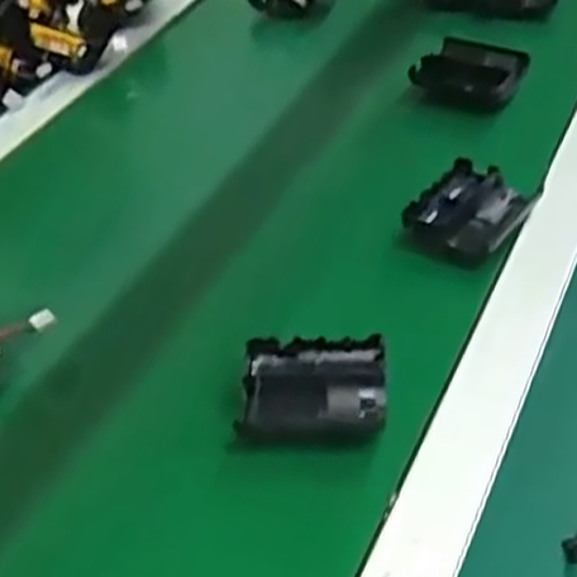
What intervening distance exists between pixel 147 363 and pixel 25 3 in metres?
0.484

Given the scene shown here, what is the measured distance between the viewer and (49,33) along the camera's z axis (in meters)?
0.866

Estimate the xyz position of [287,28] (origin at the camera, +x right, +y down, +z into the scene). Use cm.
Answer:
(0.0, -25.7, 97.2)

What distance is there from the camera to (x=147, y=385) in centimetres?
58.0

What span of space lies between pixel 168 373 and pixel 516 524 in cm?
23.3

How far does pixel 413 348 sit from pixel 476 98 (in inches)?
8.10

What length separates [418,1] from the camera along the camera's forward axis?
0.935 m

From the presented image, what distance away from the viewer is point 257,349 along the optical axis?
54.6 centimetres

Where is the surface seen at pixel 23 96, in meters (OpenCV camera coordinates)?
(-0.219, -0.158, 0.821)

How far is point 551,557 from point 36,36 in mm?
615

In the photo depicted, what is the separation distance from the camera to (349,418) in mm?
513

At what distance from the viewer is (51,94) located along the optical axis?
2.729 ft

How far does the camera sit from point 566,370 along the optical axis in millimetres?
544

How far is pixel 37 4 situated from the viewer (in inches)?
35.99

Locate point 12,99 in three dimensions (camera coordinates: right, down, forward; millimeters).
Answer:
(-227, -155, 817)

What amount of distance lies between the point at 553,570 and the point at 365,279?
0.251 metres

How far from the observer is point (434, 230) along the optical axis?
24.41 inches
